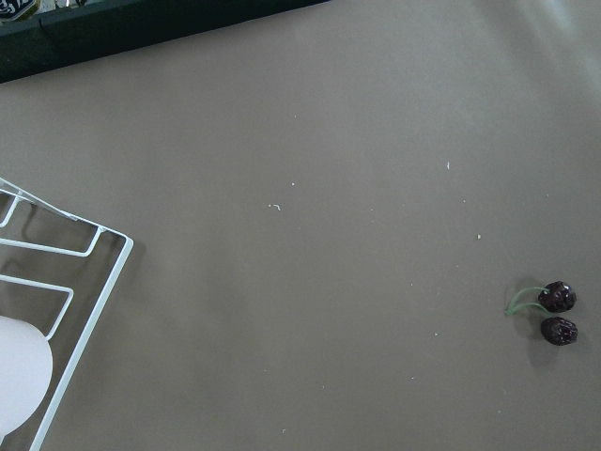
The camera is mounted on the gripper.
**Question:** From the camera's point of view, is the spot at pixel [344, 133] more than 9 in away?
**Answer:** Yes

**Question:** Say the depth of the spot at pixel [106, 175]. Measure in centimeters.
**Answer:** 39.2

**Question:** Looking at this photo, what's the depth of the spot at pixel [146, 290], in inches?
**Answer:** 14.6

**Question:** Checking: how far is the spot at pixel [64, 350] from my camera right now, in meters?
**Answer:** 0.355

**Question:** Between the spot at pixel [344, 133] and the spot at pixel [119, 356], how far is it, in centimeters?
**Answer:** 27.6

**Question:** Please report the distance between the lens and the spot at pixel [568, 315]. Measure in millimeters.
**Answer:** 381

